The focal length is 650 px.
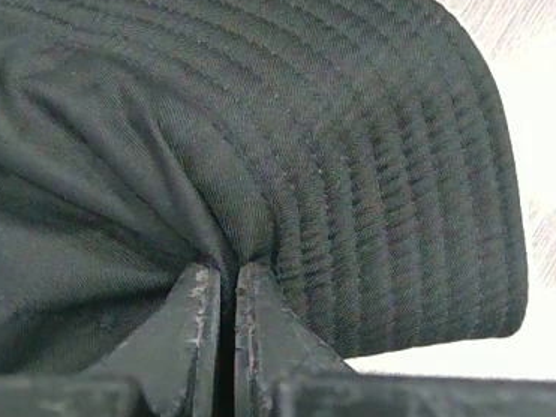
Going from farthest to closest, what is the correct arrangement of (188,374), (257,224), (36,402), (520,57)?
1. (520,57)
2. (257,224)
3. (188,374)
4. (36,402)

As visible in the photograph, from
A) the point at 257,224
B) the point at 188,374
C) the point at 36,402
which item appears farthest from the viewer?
the point at 257,224

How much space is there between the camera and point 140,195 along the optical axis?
134 millimetres

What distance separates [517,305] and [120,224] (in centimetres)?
8.8

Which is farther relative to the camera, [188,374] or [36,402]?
[188,374]

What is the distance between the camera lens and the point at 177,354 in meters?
0.087

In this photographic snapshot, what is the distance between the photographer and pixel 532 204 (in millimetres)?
442

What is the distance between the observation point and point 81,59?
14.5 cm

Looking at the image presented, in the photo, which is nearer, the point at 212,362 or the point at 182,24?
the point at 212,362

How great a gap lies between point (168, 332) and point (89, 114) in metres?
0.062

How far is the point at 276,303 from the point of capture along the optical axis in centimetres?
11.2

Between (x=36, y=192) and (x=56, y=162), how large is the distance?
1.3 centimetres

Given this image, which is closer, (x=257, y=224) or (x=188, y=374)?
(x=188, y=374)

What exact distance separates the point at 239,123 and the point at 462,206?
5.1cm

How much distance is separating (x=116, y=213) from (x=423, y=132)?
0.068 metres

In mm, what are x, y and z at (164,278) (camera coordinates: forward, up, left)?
(139, -15, 25)

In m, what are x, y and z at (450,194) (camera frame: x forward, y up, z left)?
(0.140, 0.003, -0.036)

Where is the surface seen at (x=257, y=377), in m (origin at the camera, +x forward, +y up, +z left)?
(0.081, -0.021, 0.003)

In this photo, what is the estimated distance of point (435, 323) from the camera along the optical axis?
14.4cm

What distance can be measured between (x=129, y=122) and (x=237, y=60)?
27 mm

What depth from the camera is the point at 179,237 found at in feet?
0.444

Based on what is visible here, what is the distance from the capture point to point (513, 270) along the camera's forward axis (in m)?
0.143

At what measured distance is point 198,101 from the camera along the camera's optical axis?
5.32 inches
